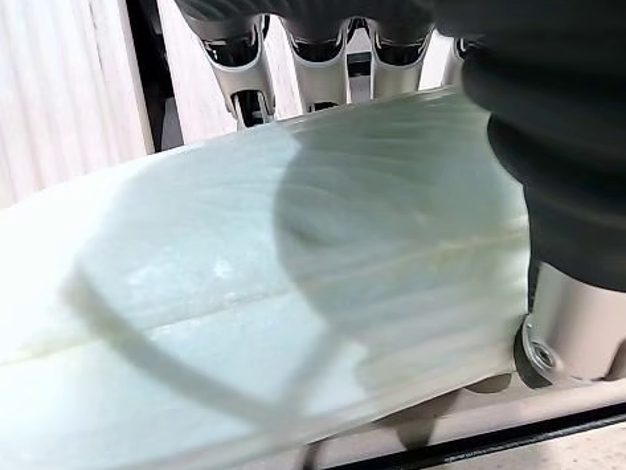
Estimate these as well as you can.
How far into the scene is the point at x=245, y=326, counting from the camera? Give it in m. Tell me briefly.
I'd estimate 0.077 m.
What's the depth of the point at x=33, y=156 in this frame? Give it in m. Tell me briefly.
Estimated at 0.164 m.
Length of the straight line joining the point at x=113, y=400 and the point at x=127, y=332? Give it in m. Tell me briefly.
They're about 0.012 m apart.
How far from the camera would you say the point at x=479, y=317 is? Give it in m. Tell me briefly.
Maybe 0.078 m.
